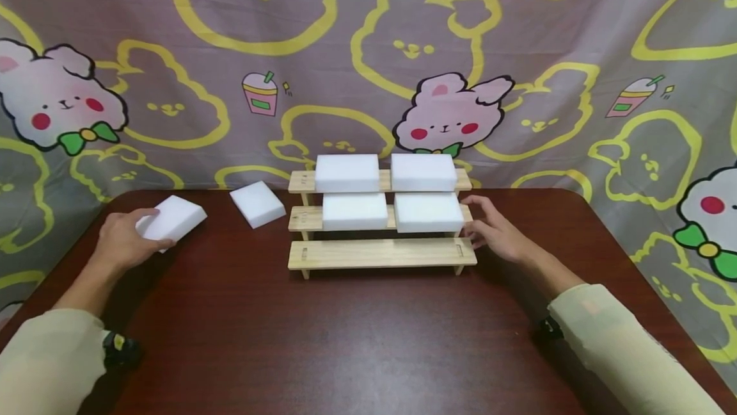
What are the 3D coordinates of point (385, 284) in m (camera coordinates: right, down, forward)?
(0.029, 0.142, 0.500)

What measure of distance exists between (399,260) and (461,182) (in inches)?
6.96

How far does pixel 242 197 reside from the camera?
24.28 inches

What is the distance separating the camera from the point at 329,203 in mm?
477

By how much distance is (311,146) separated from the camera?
0.557m

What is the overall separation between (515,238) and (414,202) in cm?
16.0

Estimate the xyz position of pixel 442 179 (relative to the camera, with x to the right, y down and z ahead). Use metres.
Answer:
(0.121, -0.051, 0.489)

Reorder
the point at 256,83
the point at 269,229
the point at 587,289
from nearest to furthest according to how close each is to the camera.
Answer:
1. the point at 587,289
2. the point at 256,83
3. the point at 269,229

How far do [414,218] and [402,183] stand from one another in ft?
0.227

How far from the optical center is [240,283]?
50.1 cm

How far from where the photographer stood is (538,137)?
0.557m

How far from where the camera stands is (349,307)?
1.543 feet

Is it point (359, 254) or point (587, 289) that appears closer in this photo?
point (587, 289)

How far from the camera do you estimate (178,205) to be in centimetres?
53.5

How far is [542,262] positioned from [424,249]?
0.550ft

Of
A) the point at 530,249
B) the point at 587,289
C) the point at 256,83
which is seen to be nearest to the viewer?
the point at 587,289

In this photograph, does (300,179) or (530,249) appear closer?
(530,249)

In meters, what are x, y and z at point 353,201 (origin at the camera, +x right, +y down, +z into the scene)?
(-0.023, -0.010, 0.479)

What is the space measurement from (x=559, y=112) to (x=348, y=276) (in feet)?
1.542

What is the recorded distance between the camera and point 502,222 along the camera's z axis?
1.526 ft

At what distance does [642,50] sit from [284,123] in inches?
22.11

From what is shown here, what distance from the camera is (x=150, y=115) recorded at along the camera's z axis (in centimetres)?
50.2
